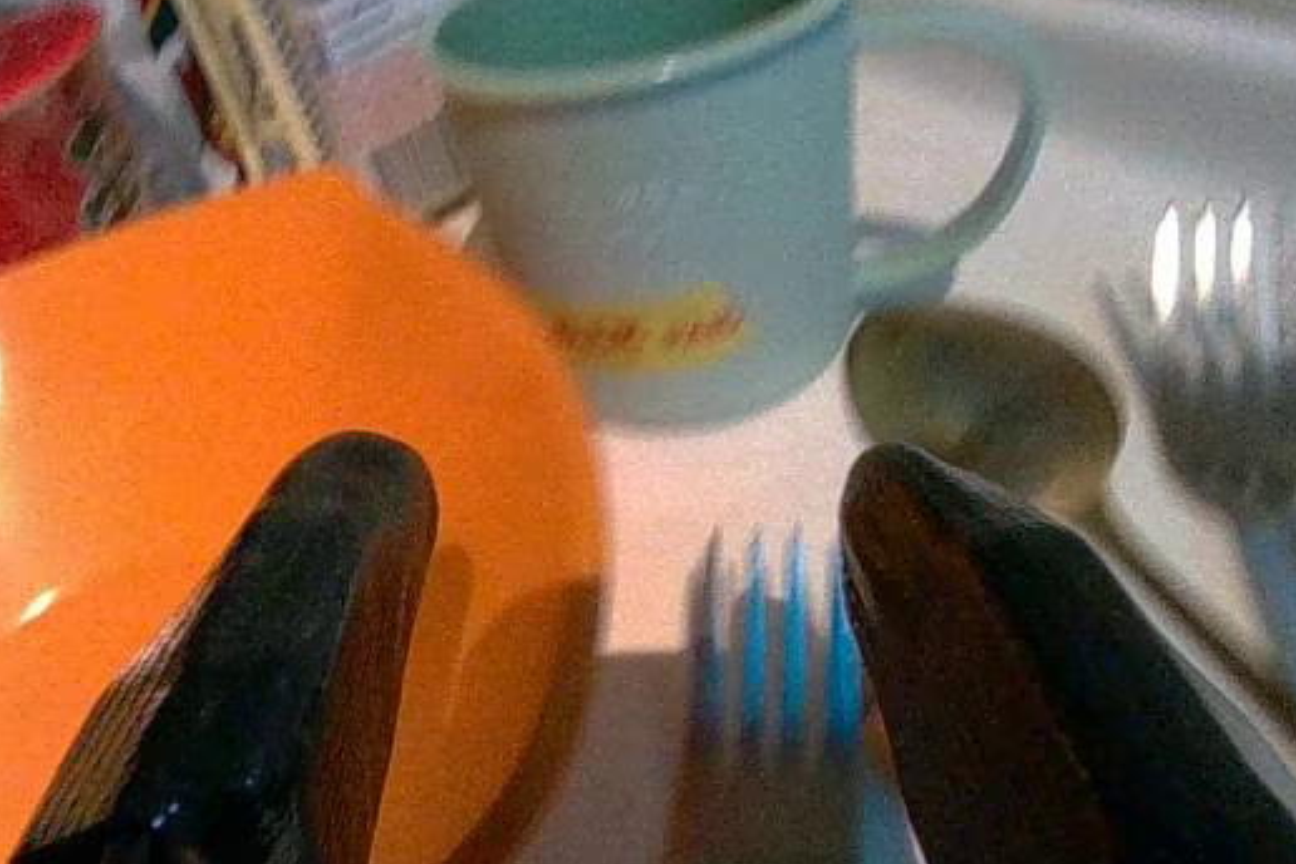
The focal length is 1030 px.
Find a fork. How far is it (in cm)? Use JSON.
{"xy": [769, 629], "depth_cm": 16.6}
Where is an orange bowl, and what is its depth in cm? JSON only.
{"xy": [116, 553], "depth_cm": 20.2}
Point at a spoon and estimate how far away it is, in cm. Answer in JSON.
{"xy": [985, 390], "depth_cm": 19.3}
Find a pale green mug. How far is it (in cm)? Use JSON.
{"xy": [669, 174], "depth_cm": 17.1}
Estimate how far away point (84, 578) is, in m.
0.200
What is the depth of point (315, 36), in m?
0.256
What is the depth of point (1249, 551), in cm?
15.9
